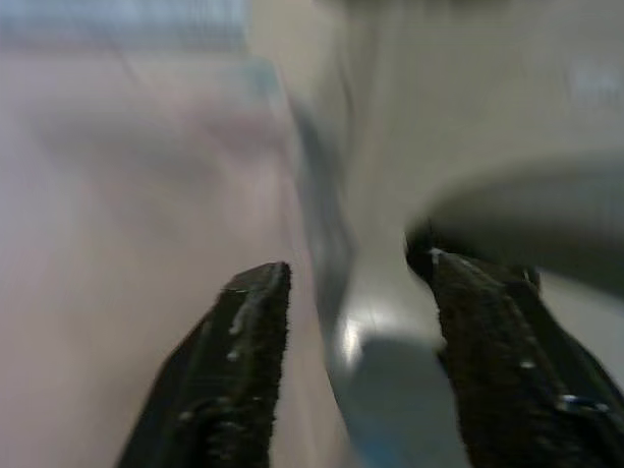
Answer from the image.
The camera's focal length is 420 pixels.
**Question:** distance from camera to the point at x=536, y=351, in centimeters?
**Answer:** around 6.5 centimeters

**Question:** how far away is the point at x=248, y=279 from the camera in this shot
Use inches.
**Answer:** around 3.6 inches

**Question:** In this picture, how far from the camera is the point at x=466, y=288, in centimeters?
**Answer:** around 8.4 centimeters

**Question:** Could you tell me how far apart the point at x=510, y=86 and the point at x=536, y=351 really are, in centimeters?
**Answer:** around 92.6 centimeters

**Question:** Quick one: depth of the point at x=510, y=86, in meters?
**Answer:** around 0.843 meters

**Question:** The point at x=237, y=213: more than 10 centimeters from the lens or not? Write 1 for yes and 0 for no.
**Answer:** 1

